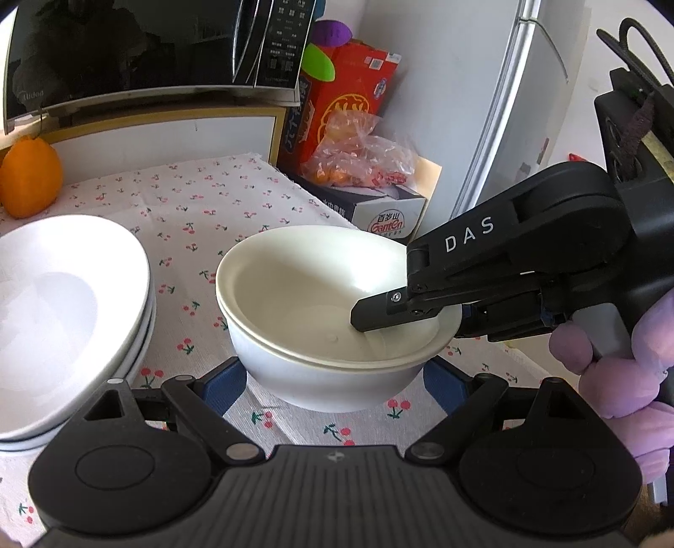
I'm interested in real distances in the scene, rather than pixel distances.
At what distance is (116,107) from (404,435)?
0.54 metres

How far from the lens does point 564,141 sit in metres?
1.70

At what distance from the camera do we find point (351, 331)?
164 mm

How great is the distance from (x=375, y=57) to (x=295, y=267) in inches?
25.06

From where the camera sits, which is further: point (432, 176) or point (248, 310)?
point (432, 176)

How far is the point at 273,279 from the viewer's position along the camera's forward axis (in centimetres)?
16.2

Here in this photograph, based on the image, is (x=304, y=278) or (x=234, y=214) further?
(x=234, y=214)

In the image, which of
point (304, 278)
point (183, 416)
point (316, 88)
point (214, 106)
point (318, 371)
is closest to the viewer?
point (183, 416)

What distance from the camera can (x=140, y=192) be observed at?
310 mm

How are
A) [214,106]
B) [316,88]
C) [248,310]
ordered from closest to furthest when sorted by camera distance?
[248,310] → [214,106] → [316,88]

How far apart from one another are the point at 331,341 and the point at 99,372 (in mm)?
111

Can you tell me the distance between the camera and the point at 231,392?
11.5 centimetres

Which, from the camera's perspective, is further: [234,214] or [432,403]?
[234,214]

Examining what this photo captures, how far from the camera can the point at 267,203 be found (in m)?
0.35

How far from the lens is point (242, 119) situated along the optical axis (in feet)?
1.48

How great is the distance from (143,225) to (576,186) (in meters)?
0.32

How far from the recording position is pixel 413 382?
192 mm

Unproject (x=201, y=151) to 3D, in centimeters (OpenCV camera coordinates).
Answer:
(-21.1, -21.5, 43.7)

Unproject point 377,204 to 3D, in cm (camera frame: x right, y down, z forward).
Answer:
(8.9, -17.0, 63.4)

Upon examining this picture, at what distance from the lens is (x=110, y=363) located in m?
0.10

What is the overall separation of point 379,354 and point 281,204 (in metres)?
0.25

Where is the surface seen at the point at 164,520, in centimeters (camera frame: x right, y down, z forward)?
(-2.8, 3.9, 3.5)

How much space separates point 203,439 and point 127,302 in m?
0.11
